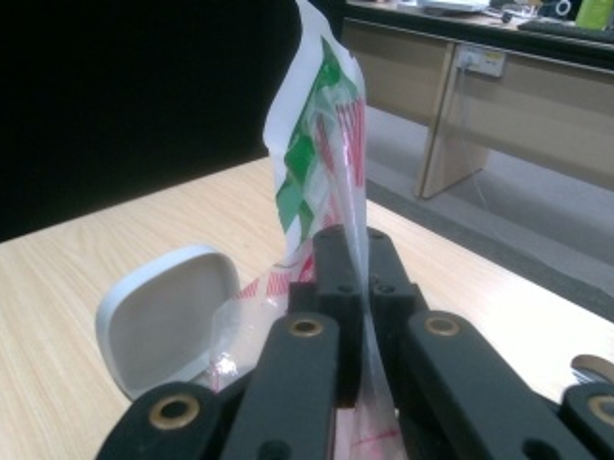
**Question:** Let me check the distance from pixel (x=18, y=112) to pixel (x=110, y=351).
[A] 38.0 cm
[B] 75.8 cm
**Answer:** [B] 75.8 cm

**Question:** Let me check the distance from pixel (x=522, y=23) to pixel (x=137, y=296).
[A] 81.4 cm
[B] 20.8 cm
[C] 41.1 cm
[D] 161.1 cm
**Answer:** [D] 161.1 cm

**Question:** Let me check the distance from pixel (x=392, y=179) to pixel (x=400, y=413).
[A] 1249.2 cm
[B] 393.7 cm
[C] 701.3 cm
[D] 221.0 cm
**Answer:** [D] 221.0 cm

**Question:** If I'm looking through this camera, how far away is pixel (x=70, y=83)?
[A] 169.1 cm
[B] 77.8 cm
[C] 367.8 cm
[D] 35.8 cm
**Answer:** [B] 77.8 cm

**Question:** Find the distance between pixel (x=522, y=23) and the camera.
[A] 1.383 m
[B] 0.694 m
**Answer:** [A] 1.383 m

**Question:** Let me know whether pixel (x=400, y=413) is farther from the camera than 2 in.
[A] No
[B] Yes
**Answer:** [B] Yes

